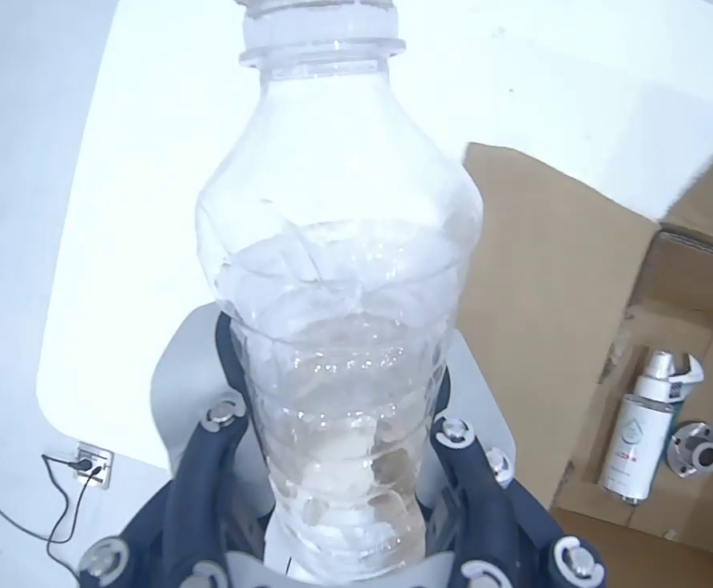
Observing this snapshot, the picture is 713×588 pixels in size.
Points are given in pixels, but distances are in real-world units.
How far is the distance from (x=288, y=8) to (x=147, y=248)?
37.1 centimetres

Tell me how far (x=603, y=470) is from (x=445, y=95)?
0.39 metres

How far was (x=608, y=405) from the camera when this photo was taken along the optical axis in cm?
35.8

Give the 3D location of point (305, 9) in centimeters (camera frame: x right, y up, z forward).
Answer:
(-0.9, 5.0, 7.0)

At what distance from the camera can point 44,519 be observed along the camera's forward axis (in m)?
0.98

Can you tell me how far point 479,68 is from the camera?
36.7 cm

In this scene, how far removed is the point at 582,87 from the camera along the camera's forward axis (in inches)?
14.26

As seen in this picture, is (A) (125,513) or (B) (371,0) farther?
(A) (125,513)

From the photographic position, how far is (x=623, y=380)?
1.175 feet

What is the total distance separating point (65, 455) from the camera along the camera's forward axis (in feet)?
3.23

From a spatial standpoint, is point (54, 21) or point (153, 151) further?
point (54, 21)

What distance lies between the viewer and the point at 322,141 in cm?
7.2

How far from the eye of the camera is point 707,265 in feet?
0.77

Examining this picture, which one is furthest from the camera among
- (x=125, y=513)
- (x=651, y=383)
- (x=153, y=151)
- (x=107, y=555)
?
(x=125, y=513)

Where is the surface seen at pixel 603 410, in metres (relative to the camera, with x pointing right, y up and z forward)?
(0.239, -0.112, 0.359)

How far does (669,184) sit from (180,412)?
1.460 feet

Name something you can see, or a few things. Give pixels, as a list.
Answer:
- clear bottle (335, 229)

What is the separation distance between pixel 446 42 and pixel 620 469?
0.43m
